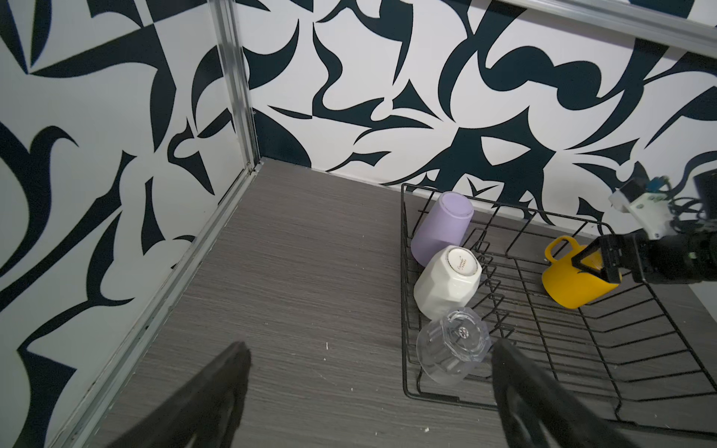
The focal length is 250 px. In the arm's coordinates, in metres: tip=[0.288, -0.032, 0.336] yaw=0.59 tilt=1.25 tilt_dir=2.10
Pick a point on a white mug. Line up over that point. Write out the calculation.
White mug: pixel (446, 285)
Where the gripper would land: (320, 439)
Offset right in the image ≈ 0.151 m
Offset up in the image ≈ 0.149 m
Image right, in the arm's axes = (cos(yaw), sin(yaw)) = (cos(0.59), sin(0.59)) = (0.831, 0.556)
Image up, in the arm's axes = (-sin(yaw), cos(yaw)) = (-0.556, 0.831)
Move = offset right * image right + offset up * image up = 0.151 * (0.831, 0.556) + 0.149 * (-0.556, 0.831) = (0.043, 0.208) m
New position = tip + move = (0.288, -0.032) + (0.043, 0.208) = (0.331, 0.176) m
Distance to move = sqrt(0.043^2 + 0.208^2) = 0.212 m
Lined up already (within 0.02 m)? 0.212 >= 0.02, so no
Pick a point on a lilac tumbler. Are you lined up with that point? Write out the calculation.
Lilac tumbler: pixel (441, 230)
Where the gripper would land: (320, 439)
Offset right in the image ≈ 0.165 m
Offset up in the image ≈ 0.245 m
Image right, in the arm's axes = (cos(yaw), sin(yaw)) = (cos(0.59), sin(0.59)) = (0.831, 0.556)
Image up, in the arm's axes = (-sin(yaw), cos(yaw)) = (-0.556, 0.831)
Move = offset right * image right + offset up * image up = 0.165 * (0.831, 0.556) + 0.245 * (-0.556, 0.831) = (0.001, 0.295) m
New position = tip + move = (0.288, -0.032) + (0.001, 0.295) = (0.289, 0.263) m
Distance to move = sqrt(0.001^2 + 0.295^2) = 0.295 m
Lined up (within 0.02 m)? 0.295 >= 0.02, so no
